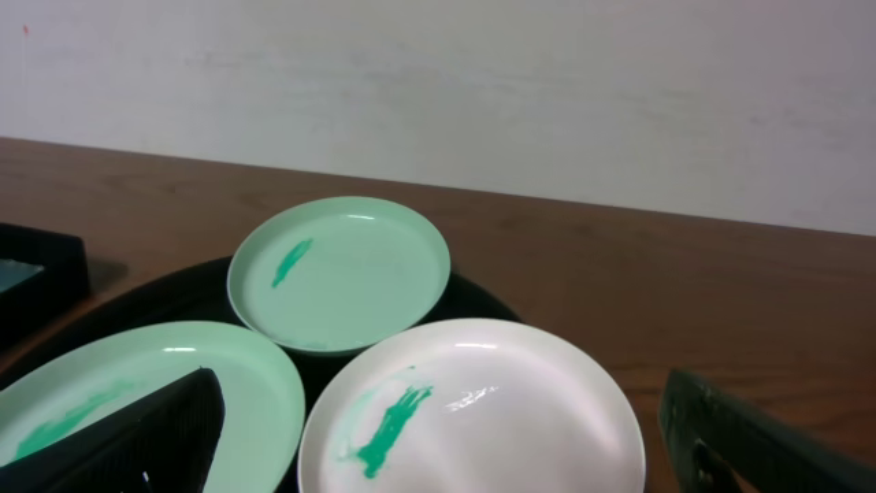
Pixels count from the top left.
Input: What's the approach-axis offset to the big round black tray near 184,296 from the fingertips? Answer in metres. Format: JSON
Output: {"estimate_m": 0.243}
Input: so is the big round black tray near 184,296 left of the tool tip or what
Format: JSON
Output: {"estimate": true}
